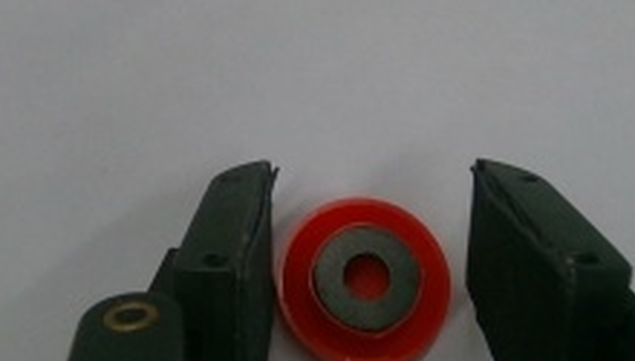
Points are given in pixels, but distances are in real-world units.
Input: Give me the direct distance from the spot at (7,316) to the spot at (425,189).
Output: 77 mm.
Input: Find the real distance, not the image one, between the spot at (327,41) and the spot at (344,44).
Output: 4 mm.
Input: Find the depth of the spot at (425,189).
Output: 122 mm.
